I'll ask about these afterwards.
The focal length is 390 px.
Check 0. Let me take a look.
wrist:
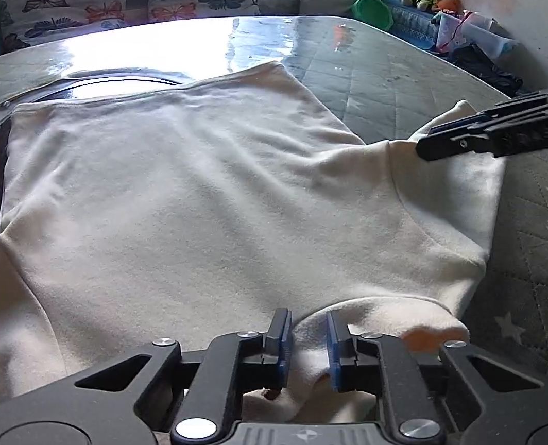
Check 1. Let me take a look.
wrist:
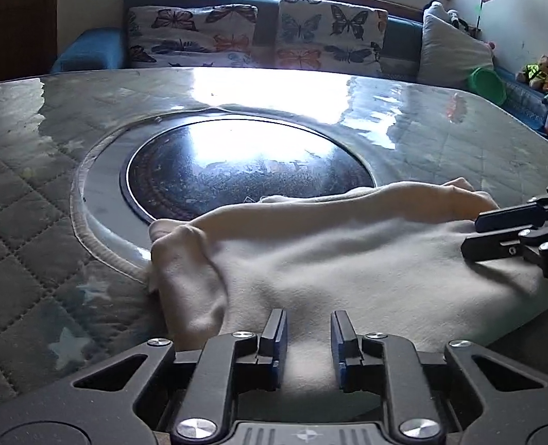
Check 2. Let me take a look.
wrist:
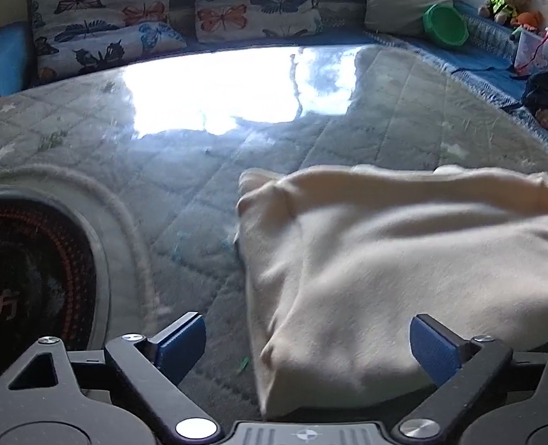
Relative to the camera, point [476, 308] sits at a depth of 175 mm.
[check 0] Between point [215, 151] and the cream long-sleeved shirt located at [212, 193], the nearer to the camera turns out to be the cream long-sleeved shirt located at [212, 193].
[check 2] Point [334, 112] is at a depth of 377 mm.
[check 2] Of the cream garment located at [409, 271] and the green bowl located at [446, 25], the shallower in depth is the cream garment.
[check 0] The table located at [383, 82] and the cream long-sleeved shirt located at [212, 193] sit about 325 mm from each other.
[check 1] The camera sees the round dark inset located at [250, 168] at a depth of 353 mm.
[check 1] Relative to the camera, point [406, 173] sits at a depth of 378 mm.
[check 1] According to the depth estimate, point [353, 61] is 1845 mm from the camera.
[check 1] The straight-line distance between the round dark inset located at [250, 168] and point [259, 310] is 203 mm.
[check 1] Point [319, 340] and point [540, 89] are 2535 mm apart.
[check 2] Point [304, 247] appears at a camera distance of 199 mm.
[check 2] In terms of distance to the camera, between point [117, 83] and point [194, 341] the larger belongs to point [117, 83].
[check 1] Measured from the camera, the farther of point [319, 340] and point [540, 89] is point [540, 89].
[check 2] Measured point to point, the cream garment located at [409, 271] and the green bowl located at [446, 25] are 1983 mm apart.
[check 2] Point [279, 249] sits 202 mm from the camera.
